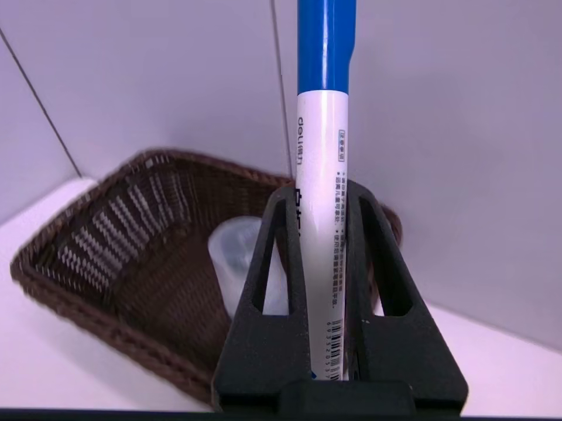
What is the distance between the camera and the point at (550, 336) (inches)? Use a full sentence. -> The distance from the camera to the point at (550, 336) is 12.9 inches.
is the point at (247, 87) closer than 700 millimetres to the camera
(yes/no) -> yes
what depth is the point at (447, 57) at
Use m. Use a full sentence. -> Relative to the camera, the point at (447, 57) sits at a depth of 0.235 metres.
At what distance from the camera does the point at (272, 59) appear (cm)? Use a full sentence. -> In camera coordinates, the point at (272, 59) has a depth of 31.1 centimetres.
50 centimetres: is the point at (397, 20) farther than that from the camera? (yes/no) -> no
